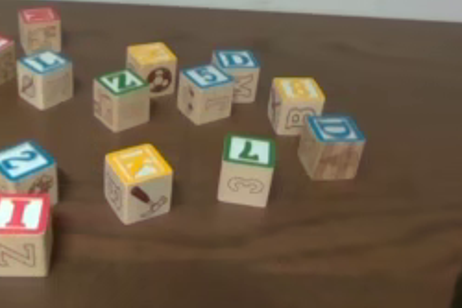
The cube at pixel column 139, row 176: how wide in cm? Digits only. 4
